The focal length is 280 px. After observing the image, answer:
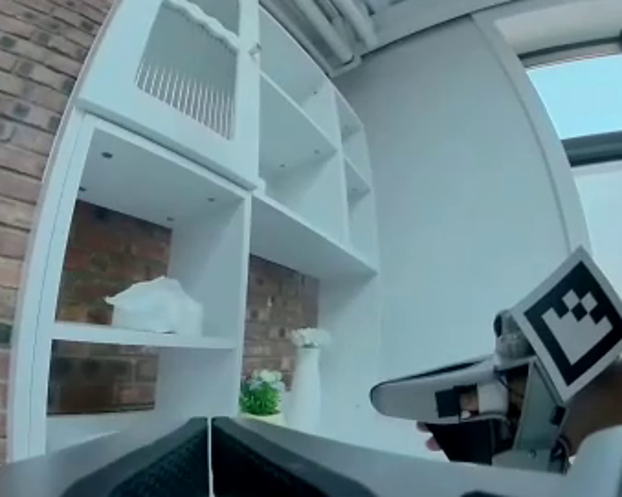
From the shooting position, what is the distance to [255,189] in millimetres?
461

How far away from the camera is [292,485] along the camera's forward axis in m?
0.06

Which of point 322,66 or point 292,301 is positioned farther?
point 322,66

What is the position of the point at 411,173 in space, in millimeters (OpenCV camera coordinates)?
(477, -348, 1352)

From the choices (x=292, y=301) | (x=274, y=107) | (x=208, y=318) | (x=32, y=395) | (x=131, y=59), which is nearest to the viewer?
(x=32, y=395)

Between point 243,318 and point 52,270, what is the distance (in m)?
0.27

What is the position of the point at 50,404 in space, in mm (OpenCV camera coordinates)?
(-464, 293, 308)

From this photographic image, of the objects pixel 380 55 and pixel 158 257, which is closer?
pixel 158 257

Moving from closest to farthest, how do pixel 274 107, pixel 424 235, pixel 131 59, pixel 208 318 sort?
1. pixel 131 59
2. pixel 208 318
3. pixel 274 107
4. pixel 424 235

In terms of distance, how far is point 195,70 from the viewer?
0.39 meters

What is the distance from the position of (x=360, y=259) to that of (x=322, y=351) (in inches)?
15.87

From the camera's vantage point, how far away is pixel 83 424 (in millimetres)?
302

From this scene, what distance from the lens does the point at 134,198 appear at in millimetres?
408

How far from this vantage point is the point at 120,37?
0.27 m

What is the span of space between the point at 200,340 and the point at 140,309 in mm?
90

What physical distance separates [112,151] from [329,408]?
103.3 cm

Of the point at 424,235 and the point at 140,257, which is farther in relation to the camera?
the point at 424,235

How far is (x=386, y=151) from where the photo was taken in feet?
4.73

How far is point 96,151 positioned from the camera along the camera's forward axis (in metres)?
0.27

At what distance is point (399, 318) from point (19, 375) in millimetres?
1256

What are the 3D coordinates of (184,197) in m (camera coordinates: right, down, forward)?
(-0.201, -0.090, 0.420)

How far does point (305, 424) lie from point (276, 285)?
0.48m

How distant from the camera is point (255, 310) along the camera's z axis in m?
0.89
